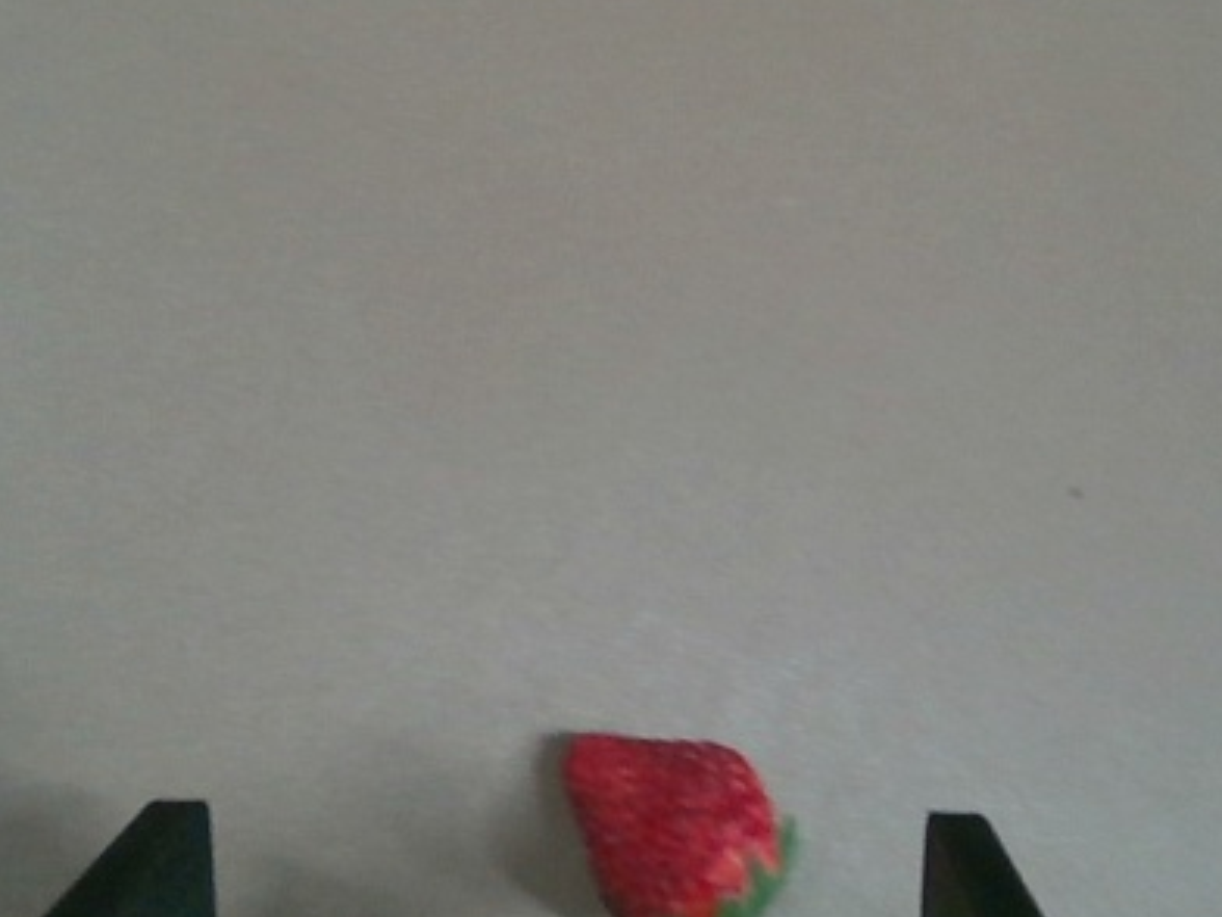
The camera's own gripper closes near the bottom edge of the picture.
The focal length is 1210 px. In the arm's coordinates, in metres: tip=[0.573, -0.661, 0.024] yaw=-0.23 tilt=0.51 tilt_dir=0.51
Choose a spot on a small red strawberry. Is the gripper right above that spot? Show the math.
Small red strawberry: at (687, 843)
Going straight down, the gripper lands at: (512, 860)
Offset right in the picture ~ 0.019 m
Offset up in the picture ~ 0.003 m
Picture right, in the arm's axes = (cos(yaw), sin(yaw)) = (cos(-0.23), sin(-0.23)) = (0.974, -0.228)
Picture up, in the arm's axes = (-sin(yaw), cos(yaw)) = (0.228, 0.974)
Move = offset right * picture right + offset up * picture up = 0.019 * (0.974, -0.228) + 0.003 * (0.228, 0.974) = (0.019, -0.001) m
Target = tip + move = (0.573, -0.661) + (0.019, -0.001) = (0.592, -0.662) m
Distance to move = sqrt(0.019**2 + (-0.001)**2) = 0.019 m
Lined up (within 0.02 m)? 0.019 < 0.02, so yes
